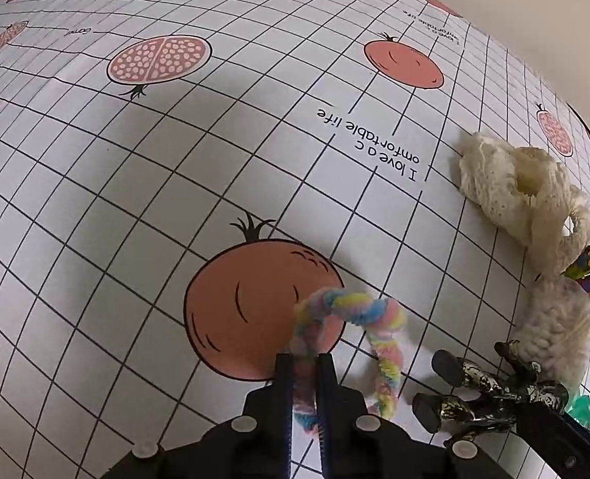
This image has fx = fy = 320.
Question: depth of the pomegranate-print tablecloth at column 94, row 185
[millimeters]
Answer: 136 millimeters

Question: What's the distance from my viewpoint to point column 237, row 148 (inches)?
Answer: 6.1 inches

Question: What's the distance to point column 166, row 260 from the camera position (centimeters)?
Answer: 13.0 centimeters

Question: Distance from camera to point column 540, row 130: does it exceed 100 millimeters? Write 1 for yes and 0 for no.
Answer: 1

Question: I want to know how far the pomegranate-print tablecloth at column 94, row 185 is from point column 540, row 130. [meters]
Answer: 0.362 meters

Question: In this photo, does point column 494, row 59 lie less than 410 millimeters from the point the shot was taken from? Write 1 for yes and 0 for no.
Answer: 1

